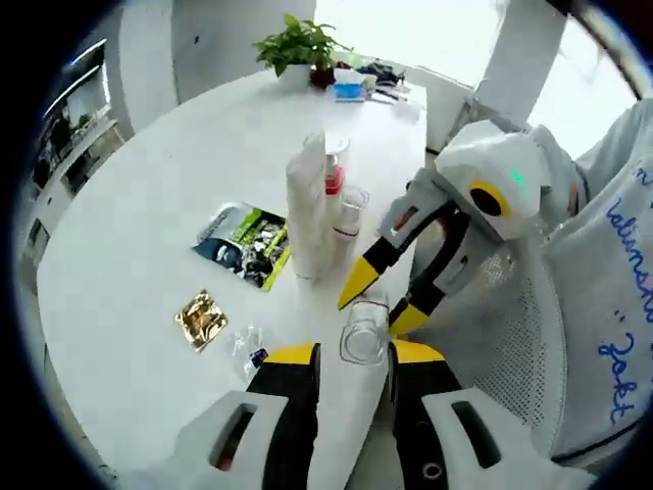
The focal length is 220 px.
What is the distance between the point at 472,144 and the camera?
8.9cm

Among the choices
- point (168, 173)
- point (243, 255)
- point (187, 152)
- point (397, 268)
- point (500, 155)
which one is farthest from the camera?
point (187, 152)

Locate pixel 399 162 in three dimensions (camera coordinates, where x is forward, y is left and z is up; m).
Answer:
(0.475, -0.124, 0.210)

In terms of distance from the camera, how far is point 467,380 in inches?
7.07

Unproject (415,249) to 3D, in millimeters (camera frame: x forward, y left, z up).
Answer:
(336, -110, 3)

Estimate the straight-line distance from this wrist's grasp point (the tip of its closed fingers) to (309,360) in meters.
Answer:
0.04

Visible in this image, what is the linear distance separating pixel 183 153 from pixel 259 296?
18.58 inches

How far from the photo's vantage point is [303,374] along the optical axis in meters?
0.07

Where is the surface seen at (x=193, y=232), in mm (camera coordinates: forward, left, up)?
(287, 252, 31)

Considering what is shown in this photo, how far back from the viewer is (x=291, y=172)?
117mm

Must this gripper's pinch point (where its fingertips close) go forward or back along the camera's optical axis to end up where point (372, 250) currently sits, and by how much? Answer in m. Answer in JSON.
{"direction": "forward", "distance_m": 0.038}

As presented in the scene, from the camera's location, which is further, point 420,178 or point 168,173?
point 168,173

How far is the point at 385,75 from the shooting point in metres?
0.95

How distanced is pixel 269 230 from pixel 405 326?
0.24 m

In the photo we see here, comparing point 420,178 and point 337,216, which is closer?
point 420,178

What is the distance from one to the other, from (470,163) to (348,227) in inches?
5.63

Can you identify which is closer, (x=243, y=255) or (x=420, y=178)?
(x=420, y=178)

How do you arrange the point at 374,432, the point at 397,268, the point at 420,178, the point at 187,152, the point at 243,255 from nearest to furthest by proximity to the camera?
the point at 420,178 < the point at 374,432 < the point at 243,255 < the point at 397,268 < the point at 187,152

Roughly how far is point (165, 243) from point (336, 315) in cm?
30.4

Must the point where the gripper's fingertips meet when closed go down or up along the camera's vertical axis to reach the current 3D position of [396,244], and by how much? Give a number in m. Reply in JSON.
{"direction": "up", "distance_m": 0.055}

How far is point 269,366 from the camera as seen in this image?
0.256 ft

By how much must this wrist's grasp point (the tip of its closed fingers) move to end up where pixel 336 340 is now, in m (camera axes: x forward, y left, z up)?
(0.118, 0.011, -0.055)

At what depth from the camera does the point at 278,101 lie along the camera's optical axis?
63.4cm

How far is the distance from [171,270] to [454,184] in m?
0.36

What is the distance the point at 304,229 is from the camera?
0.556ft

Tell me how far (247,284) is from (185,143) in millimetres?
516

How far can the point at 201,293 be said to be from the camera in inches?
9.44
